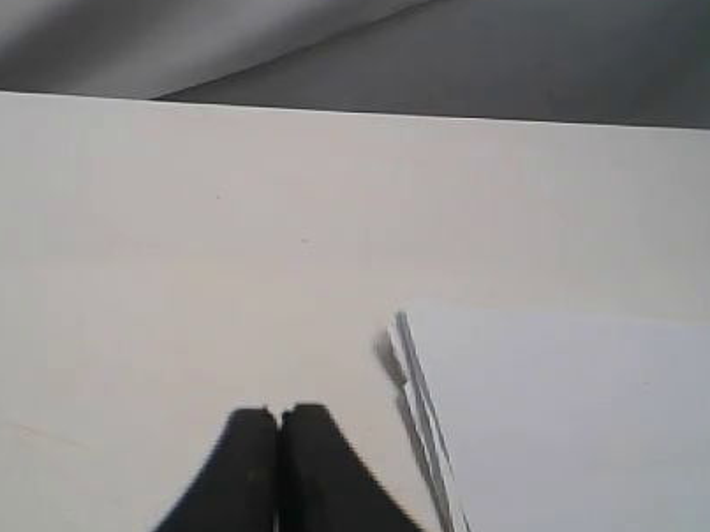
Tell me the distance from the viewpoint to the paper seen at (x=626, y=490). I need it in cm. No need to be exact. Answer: Approximately 38 cm.
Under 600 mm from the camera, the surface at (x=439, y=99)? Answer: no
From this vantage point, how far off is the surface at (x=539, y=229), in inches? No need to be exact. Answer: It's roughly 23 in from the lens.
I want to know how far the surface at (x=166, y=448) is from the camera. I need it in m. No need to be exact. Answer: The depth is 0.36 m.
